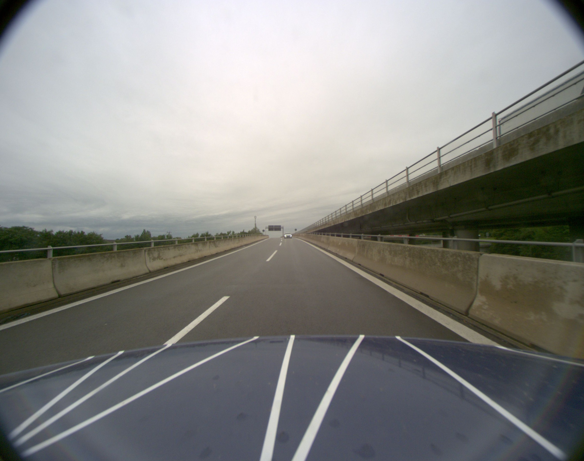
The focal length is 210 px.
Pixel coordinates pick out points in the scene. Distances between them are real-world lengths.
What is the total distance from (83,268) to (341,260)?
10052 millimetres

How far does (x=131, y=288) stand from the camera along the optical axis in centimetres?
714

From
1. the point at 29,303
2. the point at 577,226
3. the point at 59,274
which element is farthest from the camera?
the point at 577,226

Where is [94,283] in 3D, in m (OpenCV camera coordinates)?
(-5.93, 1.53, 6.11)

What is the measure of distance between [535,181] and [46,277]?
14706mm

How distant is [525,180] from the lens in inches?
269

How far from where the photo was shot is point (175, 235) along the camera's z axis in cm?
7681

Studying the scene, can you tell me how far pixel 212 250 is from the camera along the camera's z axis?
1469 cm

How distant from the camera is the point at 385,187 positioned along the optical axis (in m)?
13.1

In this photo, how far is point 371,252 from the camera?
7446mm

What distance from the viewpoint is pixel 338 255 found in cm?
1193

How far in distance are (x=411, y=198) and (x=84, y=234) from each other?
88.7m

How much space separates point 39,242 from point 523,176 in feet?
316

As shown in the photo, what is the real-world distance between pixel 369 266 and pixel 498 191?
6377 millimetres

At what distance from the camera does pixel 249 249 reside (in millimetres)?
20176

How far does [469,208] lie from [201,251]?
15481mm

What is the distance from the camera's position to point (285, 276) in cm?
773

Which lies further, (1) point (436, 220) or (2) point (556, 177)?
(1) point (436, 220)

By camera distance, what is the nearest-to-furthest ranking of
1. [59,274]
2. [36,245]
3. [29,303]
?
[29,303] < [59,274] < [36,245]

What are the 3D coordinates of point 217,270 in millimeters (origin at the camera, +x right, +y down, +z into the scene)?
(-3389, 1714, 9243)

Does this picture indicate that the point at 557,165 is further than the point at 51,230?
No

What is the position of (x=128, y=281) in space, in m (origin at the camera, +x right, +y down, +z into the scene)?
(-5.77, 1.71, 7.21)

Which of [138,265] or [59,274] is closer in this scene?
[59,274]
